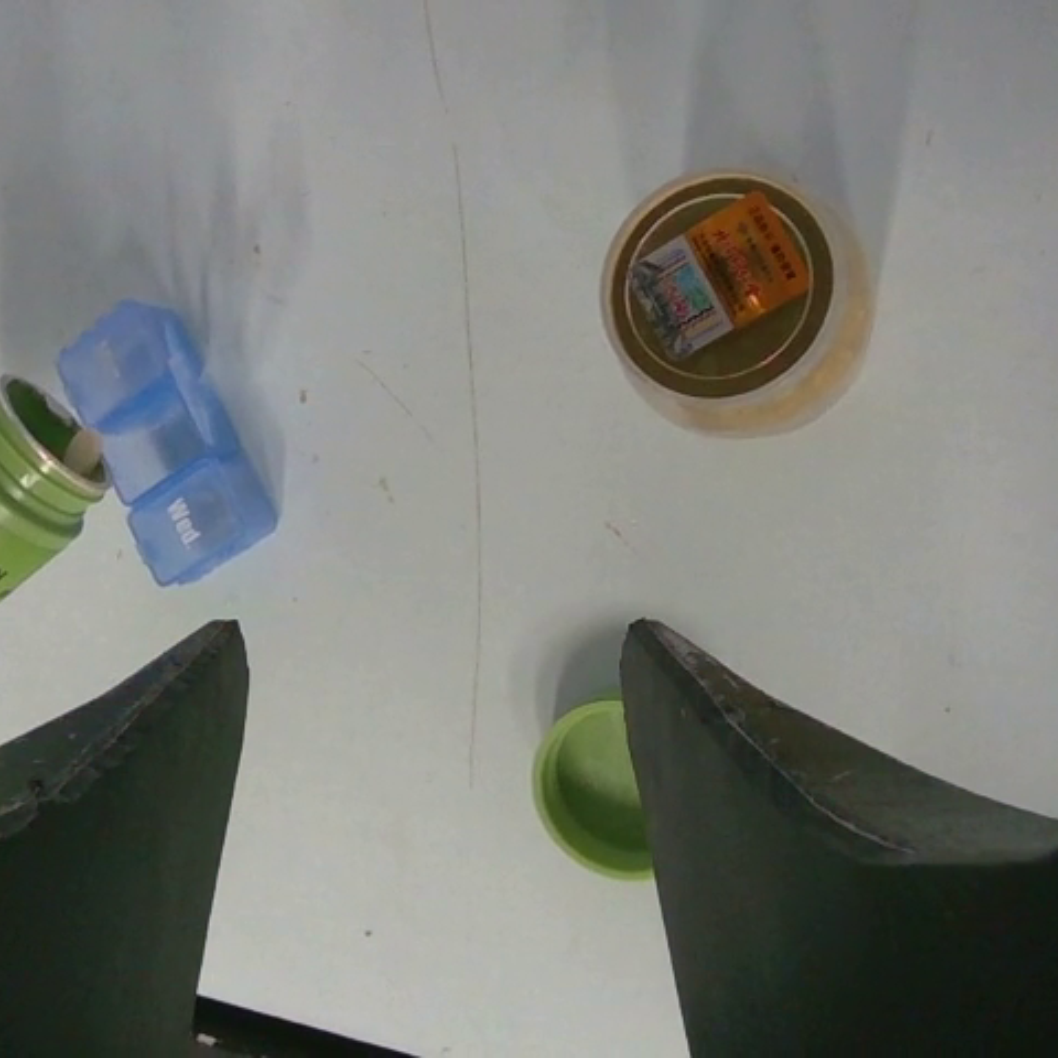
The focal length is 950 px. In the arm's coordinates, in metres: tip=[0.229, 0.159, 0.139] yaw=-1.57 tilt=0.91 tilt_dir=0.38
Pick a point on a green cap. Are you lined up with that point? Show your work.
Green cap: pixel (589, 805)
Going straight down, the gripper lands at: (630, 571)
Offset right in the picture ≈ -0.009 m
Offset up in the picture ≈ -0.066 m
Picture right, in the arm's axes = (cos(yaw), sin(yaw)) = (cos(-1.57), sin(-1.57)) = (0.001, -1.000)
Picture up, in the arm's axes = (-sin(yaw), cos(yaw)) = (1.000, 0.001)
Move = offset right × picture right + offset up × picture up = -0.009 × (0.001, -1.000) + (-0.066) × (1.000, 0.001) = (-0.066, 0.009) m
Target = tip + move = (0.229, 0.159) + (-0.066, 0.009) = (0.163, 0.168) m
Distance to move = √((-0.066)² + 0.009²) = 0.067 m
Lined up (within 0.02 m)? 0.067 ≥ 0.02, so no
